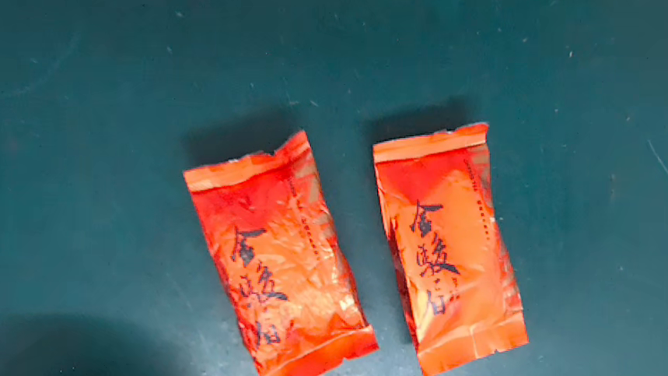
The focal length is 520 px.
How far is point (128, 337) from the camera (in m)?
0.23
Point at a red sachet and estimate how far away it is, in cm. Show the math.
Position in the image: (260, 202)
Endpoints: (245, 156), (320, 374)
Size in the image = sqrt((320 - 245)**2 + (374 - 156)**2) = 231 px
Actual size ~ 9.3 cm
Distance = focal length * actual size / size in the image = 520 * 9.3 / 231 = 20.9 cm
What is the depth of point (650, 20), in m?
0.27
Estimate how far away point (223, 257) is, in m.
0.21
